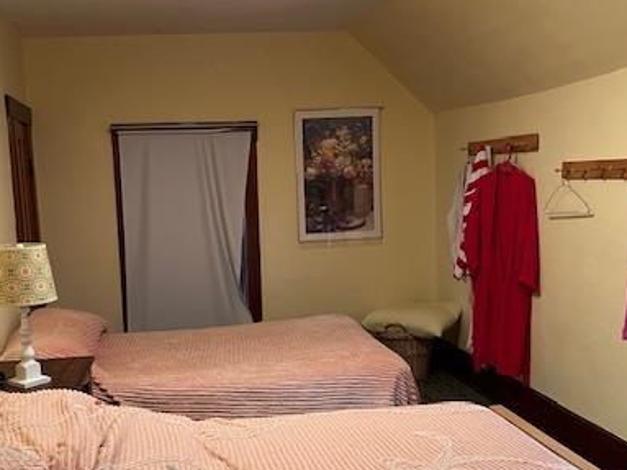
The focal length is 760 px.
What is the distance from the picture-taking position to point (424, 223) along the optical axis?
5566 mm

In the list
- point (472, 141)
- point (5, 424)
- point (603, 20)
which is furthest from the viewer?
point (472, 141)

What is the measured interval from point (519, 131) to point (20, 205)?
288 cm

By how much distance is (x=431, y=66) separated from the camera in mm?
4830

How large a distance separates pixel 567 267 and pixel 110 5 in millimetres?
2789

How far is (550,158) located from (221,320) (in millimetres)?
2467

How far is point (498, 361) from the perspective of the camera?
14.5 ft

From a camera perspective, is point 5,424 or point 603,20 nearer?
point 5,424

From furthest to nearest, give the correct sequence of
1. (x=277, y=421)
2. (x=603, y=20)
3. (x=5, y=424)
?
1. (x=603, y=20)
2. (x=277, y=421)
3. (x=5, y=424)

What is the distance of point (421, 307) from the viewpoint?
522 centimetres

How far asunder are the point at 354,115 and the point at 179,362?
2452 mm

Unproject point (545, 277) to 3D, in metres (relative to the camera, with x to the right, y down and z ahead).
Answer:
(1.23, 0.23, 4.12)

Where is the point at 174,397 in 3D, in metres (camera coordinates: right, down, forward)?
(-0.60, 0.70, 3.21)

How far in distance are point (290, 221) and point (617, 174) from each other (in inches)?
95.3

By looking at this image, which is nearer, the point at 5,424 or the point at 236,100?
the point at 5,424

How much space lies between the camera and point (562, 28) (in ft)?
11.4

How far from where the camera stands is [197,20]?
184 inches

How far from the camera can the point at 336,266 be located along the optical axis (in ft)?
17.9

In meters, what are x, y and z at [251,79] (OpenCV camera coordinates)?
(-0.43, -1.06, 5.21)

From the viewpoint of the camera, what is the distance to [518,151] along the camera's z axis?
14.3 feet

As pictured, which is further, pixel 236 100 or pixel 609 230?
pixel 236 100

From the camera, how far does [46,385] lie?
276 cm

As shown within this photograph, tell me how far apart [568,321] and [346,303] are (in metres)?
1.90
